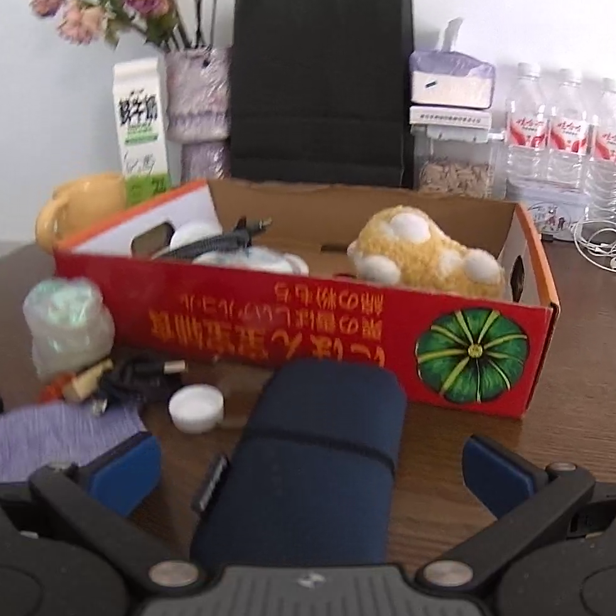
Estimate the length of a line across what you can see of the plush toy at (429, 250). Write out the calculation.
Real span ≈ 8.8 cm
Edges: (356, 239), (497, 260)
Apparent span = √((497 - 356)² + (260 - 239)²) = 143 px
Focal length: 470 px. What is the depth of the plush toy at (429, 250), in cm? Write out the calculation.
Distance from the camera = focal length · real span / apparent span = 470 · 8.8 / 143 = 28.9 cm
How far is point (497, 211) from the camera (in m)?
0.40
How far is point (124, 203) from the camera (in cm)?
52.3
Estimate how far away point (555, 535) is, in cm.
6.9
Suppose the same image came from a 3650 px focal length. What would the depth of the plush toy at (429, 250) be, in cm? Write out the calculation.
Distance from the camera = focal length · real span / apparent span = 3650 · 8.8 / 143 = 224.6 cm
